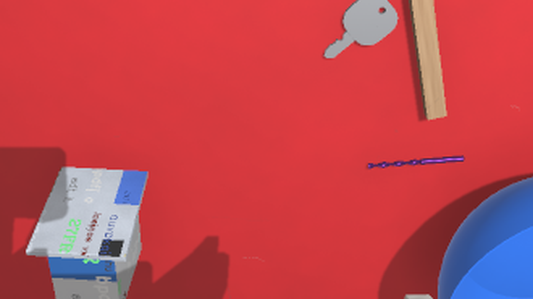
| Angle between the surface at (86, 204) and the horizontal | 78° |
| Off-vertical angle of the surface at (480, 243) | 5° |
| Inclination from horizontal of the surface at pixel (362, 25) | 0° |
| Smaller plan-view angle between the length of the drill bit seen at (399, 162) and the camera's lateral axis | 6° |
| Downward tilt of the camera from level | 60° |
